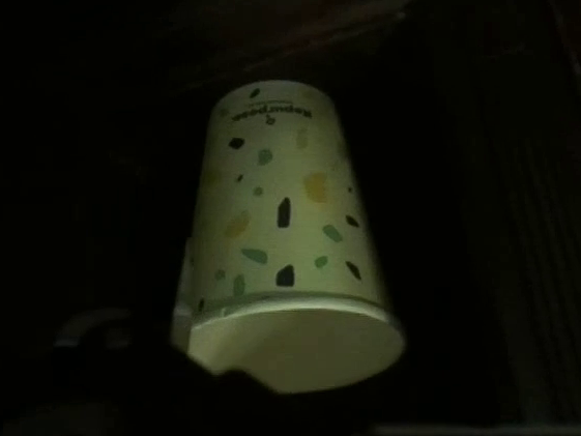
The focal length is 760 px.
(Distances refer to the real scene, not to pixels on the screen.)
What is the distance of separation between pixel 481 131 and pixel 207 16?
119 millimetres

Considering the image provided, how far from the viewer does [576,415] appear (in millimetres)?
204

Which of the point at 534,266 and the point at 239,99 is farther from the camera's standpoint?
the point at 239,99

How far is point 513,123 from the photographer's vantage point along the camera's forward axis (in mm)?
251

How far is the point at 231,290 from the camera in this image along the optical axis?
269mm

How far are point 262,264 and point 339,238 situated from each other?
0.103 feet

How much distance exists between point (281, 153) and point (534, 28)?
0.10m

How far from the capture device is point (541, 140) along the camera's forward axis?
244 mm

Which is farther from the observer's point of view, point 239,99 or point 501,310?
point 239,99

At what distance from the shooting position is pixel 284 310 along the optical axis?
261 mm

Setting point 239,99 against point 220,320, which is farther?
point 239,99

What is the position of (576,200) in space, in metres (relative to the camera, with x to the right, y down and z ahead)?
(0.085, -0.006, 0.231)

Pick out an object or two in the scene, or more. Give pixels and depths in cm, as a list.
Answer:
- cup (278, 204): 28.5 cm

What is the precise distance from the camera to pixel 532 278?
0.741 ft

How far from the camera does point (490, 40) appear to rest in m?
0.27

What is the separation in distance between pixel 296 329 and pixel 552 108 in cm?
11.4

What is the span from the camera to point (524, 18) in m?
0.27

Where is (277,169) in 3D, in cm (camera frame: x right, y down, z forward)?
(-0.6, -1.9, 29.6)
